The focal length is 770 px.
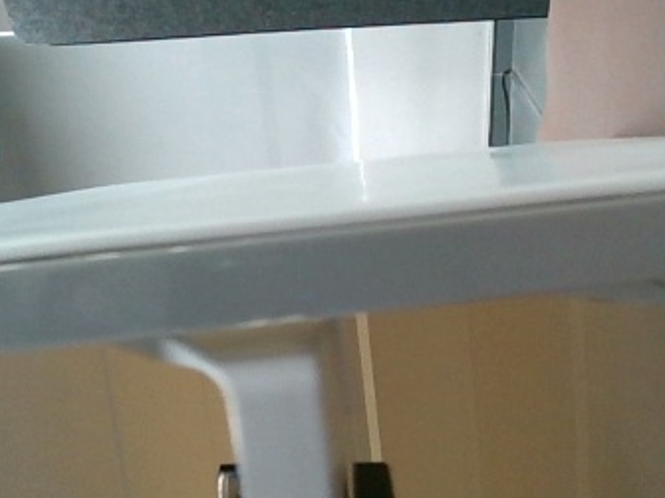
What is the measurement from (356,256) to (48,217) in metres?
0.062

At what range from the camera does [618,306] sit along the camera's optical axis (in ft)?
0.510

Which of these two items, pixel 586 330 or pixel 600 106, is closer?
pixel 586 330

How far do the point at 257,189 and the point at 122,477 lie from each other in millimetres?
84

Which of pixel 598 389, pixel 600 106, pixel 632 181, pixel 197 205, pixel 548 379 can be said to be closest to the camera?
pixel 632 181

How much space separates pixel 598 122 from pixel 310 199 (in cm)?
34.9

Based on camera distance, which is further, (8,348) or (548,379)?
(548,379)

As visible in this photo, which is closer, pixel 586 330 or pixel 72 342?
pixel 72 342

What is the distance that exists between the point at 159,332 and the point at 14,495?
83 millimetres

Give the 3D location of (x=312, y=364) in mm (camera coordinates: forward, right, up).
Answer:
(99, -2, -15)

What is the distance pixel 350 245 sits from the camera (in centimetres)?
9.1

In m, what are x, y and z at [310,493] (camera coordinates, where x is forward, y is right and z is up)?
(0.102, -0.003, -0.032)

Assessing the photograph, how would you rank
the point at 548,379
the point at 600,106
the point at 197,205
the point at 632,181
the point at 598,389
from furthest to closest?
the point at 600,106
the point at 548,379
the point at 598,389
the point at 197,205
the point at 632,181

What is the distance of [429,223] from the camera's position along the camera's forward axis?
0.090 metres

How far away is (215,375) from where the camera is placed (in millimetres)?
100

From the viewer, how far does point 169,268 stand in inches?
3.66

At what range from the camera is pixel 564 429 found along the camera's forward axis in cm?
21.1

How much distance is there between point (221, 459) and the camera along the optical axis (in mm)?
268

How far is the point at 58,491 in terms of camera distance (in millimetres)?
173

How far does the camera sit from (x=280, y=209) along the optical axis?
11.3 centimetres

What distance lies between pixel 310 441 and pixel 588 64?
1.311ft

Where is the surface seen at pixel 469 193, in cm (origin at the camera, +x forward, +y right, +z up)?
(9.5, 1.7, 0.7)
